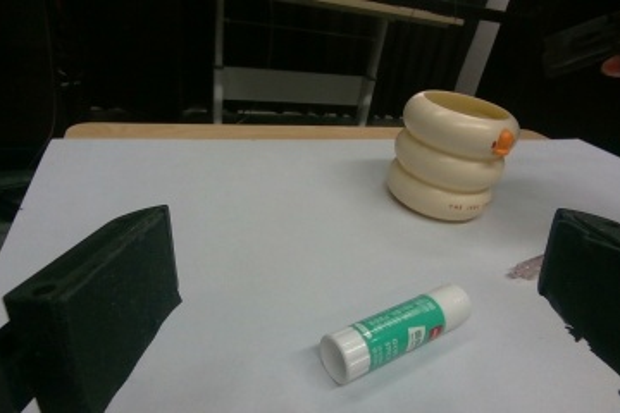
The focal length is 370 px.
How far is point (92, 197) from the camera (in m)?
0.292
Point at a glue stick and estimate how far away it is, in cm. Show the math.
Position in the image: (384, 336)
Opposite edges: (385, 310), (406, 352)
Span in the image = sqrt((406 - 385)**2 + (352 - 310)**2) = 47 px
Physical span ~ 2.4 cm
Depth = focal length * physical span / span in the image = 370 * 2.4 / 47 = 18.9 cm
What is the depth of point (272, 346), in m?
0.203
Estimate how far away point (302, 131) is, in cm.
54.3
